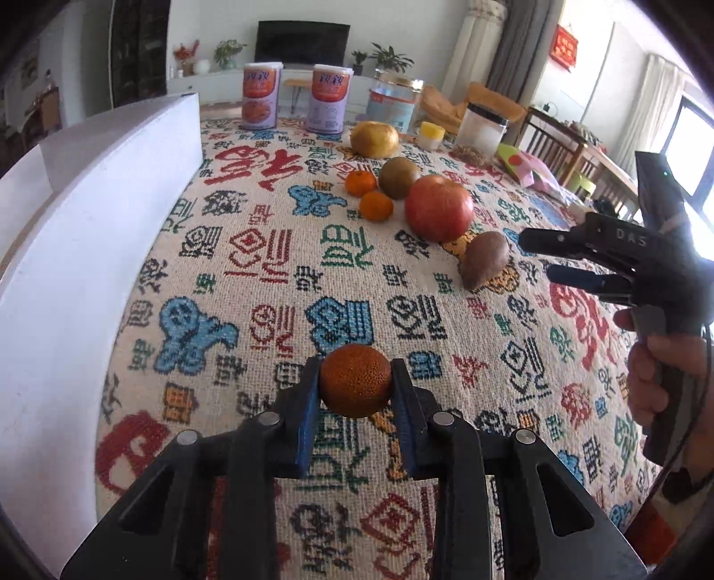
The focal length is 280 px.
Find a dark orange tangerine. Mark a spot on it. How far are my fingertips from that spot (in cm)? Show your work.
Where the fingertips would meet: at (352, 367), depth: about 13.1 cm
Dark orange tangerine: at (355, 385), depth: about 9.3 cm
Ahead = object depth - fingertip depth = 9.3 - 13.1 = -3.8 cm
Right of the fingertips: about 0.1 cm
Down from the fingertips: about -0.3 cm
Straight-line distance = sqrt(ahead^2 + right^2 + down^2) = sqrt((-3.8)^2 + 0.1^2 + (-0.3)^2) = 3.8 cm
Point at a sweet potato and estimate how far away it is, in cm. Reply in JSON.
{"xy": [484, 257], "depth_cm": 21.3}
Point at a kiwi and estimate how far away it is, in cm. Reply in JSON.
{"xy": [399, 177], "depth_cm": 27.0}
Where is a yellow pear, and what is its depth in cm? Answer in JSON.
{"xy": [374, 139], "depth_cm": 32.9}
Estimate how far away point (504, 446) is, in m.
0.062
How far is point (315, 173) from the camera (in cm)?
30.3
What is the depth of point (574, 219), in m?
0.435
